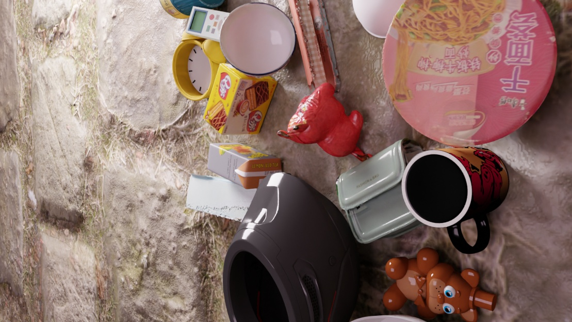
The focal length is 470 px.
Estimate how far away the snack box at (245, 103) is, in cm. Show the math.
Opposite edges: (241, 72), (221, 134)
True size ≈ 10.9 cm
Apparent size = sqrt((241 - 221)^2 + (134 - 72)^2) = 65 px
Depth = focal length * true size / apparent size = 470 * 10.9 / 65 = 78.8 cm
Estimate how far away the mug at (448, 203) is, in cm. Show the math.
Opposite edges: (401, 189), (508, 189)
True size ≈ 11.9 cm
Apparent size = 508 - 401 = 107 px
Depth = focal length * true size / apparent size = 470 * 11.9 / 107 = 52.3 cm
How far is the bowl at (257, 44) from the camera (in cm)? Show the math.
Opposite edges: (219, 38), (295, 38)
True size ≈ 12.2 cm
Apparent size = 295 - 219 = 76 px
Depth = focal length * true size / apparent size = 470 * 12.2 / 76 = 75.4 cm
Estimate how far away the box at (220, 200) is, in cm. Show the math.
Opposite edges: (187, 187), (250, 204)
True size ≈ 11.9 cm
Apparent size = sqrt((250 - 187)^2 + (204 - 187)^2) = 65 px
Depth = focal length * true size / apparent size = 470 * 11.9 / 65 = 86.0 cm
